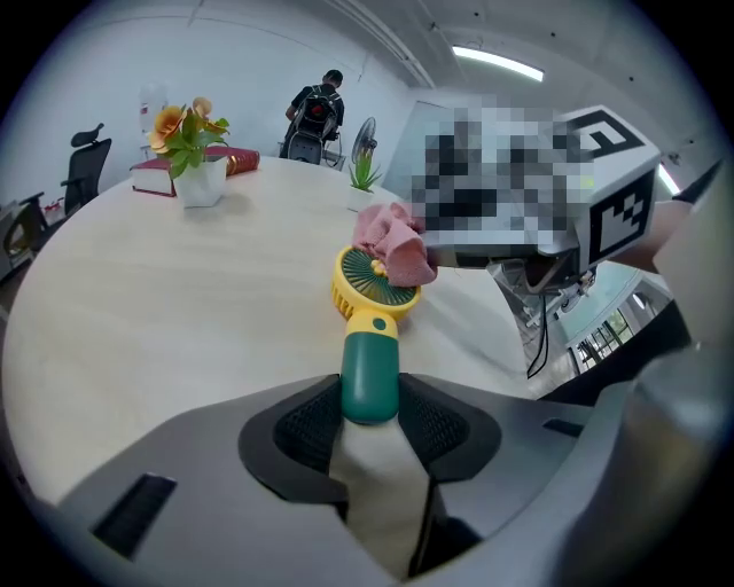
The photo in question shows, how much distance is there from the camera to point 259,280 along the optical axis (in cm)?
14.8

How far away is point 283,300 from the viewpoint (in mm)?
144

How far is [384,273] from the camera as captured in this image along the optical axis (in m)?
0.146

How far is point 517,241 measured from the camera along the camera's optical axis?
0.287 ft

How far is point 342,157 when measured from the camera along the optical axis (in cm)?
200.8

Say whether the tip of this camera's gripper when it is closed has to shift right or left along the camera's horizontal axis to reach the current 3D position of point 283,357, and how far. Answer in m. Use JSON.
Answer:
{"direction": "left", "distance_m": 0.067}

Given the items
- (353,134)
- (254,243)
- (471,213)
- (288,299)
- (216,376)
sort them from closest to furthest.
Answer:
(216,376)
(471,213)
(288,299)
(254,243)
(353,134)

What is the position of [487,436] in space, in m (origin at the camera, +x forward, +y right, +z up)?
(0.041, 0.040, -0.048)

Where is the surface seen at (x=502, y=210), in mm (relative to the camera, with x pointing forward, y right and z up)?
(96, 94, 57)

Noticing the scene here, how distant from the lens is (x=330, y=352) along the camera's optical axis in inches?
5.03

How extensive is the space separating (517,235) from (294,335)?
0.564ft

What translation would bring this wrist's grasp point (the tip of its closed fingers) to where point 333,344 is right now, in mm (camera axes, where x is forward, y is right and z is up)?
(23, -34, 12)

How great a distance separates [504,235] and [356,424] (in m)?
0.157

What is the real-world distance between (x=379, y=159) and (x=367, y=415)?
4.277 meters

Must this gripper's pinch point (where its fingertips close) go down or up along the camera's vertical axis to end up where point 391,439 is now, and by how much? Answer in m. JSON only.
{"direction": "down", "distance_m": 0.048}

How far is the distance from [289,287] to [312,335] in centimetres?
5.4

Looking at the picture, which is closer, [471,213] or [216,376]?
[216,376]

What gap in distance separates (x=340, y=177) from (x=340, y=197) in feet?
0.904

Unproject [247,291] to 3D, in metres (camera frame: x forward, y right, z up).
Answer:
(0.135, -0.104, 0.000)

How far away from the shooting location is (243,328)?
11.4cm

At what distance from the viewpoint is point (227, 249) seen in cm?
15.8

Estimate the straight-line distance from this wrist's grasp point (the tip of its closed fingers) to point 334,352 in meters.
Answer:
0.038

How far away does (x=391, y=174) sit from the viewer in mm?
3443

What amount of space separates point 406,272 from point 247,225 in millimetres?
213

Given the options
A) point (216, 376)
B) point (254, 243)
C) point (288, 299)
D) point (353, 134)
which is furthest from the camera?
point (353, 134)

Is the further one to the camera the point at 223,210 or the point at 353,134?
the point at 353,134
